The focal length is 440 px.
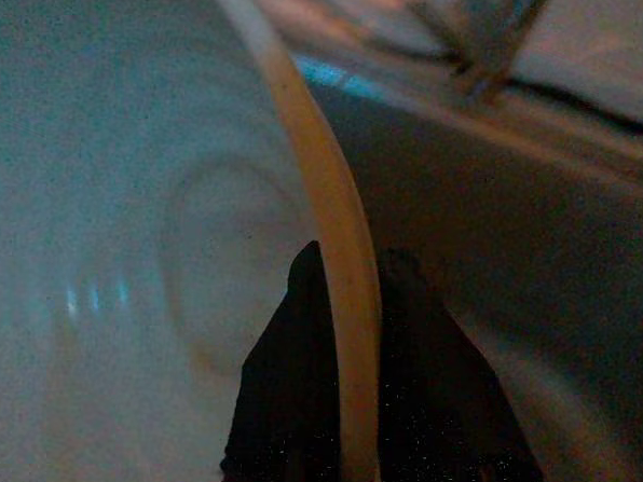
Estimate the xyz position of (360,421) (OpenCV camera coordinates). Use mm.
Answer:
(6, 27, 64)

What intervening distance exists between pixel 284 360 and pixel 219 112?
7.0cm

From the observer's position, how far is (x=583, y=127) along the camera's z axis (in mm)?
329

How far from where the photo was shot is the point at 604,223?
27.8cm

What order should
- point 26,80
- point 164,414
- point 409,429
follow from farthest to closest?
point 164,414
point 26,80
point 409,429

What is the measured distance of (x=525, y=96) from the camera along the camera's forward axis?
332 mm

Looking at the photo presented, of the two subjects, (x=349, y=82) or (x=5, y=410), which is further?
(x=349, y=82)

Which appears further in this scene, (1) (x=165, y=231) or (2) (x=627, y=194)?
(2) (x=627, y=194)

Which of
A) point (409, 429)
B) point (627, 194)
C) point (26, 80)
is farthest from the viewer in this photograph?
point (627, 194)

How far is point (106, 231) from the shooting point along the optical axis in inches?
5.76

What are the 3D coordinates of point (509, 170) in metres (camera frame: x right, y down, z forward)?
(0.125, -0.047, 0.285)

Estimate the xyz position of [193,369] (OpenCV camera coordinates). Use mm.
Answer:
(-43, 43, 145)

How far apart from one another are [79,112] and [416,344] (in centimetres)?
11.8

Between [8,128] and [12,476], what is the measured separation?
0.117 meters

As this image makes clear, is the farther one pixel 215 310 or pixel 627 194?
pixel 627 194

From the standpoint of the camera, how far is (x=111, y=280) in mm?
151

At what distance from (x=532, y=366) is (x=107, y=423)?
297mm

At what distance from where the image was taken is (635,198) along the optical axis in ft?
0.882

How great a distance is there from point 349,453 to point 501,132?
0.277m

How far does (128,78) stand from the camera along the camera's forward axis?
111 mm

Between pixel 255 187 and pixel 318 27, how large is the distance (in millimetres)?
287

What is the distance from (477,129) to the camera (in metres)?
0.286

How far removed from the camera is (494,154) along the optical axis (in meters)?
0.284
